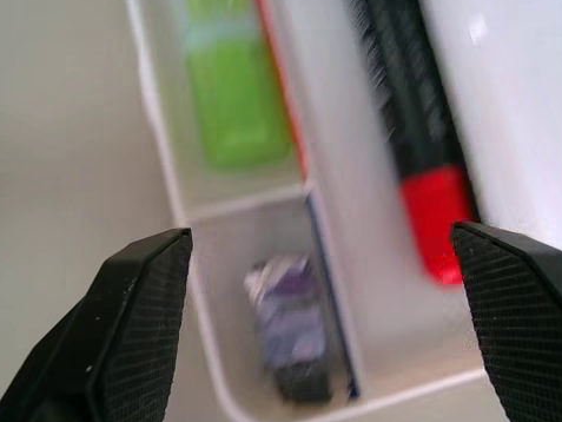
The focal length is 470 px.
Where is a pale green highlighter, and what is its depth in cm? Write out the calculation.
Position in the image: (233, 76)
Endpoints: (185, 47), (261, 30)
Span in pixels = √((261 - 185)² + (47 - 30)²) = 78 px
Real span ≈ 2.4 cm
Distance = focal length · real span / span in pixels = 470 · 2.4 / 78 = 14.5 cm
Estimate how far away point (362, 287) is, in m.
0.14
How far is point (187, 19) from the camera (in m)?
0.14
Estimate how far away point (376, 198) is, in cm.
14.2
